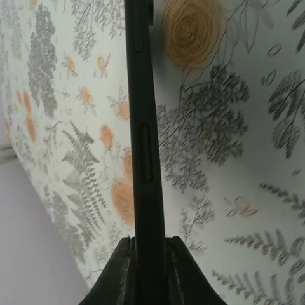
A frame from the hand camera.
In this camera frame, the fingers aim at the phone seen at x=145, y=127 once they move up.
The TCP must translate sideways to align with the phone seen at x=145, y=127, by 0.002 m left.
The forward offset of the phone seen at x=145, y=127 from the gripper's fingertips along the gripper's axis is 0.009 m.
